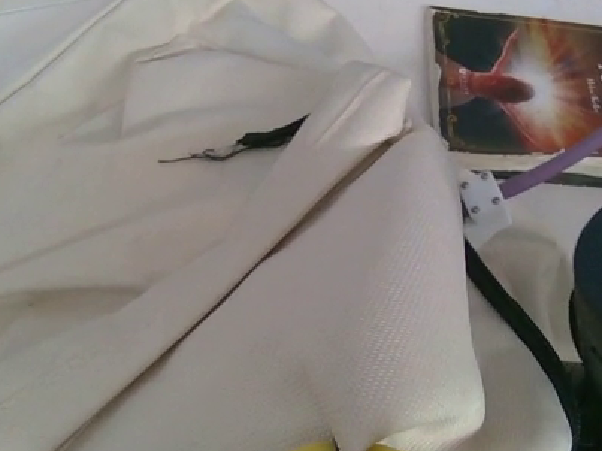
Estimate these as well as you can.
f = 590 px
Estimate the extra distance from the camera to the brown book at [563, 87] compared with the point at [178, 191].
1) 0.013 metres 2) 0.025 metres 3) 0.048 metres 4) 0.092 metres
4
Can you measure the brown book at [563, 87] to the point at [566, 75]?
0.013 metres
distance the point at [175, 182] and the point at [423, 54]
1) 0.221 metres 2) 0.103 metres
1
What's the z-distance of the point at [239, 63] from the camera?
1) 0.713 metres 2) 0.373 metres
2
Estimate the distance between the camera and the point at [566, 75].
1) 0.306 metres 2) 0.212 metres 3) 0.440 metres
3
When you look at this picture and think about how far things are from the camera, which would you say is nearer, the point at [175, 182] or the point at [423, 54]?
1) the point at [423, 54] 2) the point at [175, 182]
2
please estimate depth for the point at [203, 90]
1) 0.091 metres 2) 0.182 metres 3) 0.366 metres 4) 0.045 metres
3
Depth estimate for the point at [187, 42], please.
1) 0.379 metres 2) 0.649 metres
1
